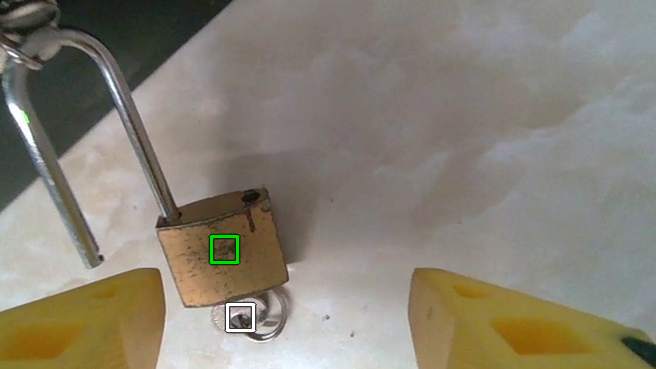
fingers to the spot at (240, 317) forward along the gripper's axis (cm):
2.7
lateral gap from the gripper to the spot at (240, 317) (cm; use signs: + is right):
-1.3
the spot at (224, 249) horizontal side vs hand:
left
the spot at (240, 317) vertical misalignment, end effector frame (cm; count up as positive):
-3.9
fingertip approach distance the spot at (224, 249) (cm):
2.2
